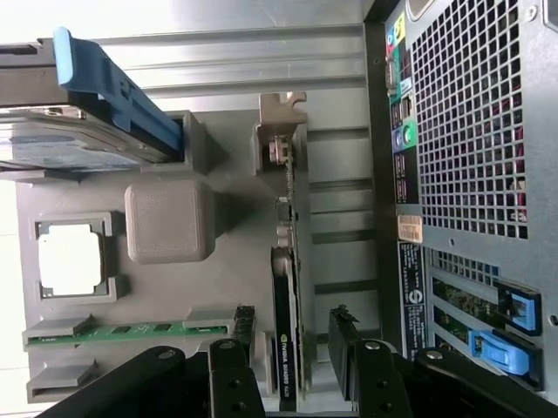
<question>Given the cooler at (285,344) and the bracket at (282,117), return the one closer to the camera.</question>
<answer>The bracket sits closer.</answer>
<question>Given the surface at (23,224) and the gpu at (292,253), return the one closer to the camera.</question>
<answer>The gpu at (292,253) sits closer.</answer>
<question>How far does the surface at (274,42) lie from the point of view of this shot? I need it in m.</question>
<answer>It's about 0.262 meters away.</answer>
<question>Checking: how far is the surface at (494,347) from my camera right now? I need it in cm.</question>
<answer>Approximately 13.9 centimeters.</answer>
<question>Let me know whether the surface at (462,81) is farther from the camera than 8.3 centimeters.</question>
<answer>yes</answer>
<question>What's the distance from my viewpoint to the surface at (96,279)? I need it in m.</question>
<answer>I'd estimate 0.240 meters.</answer>
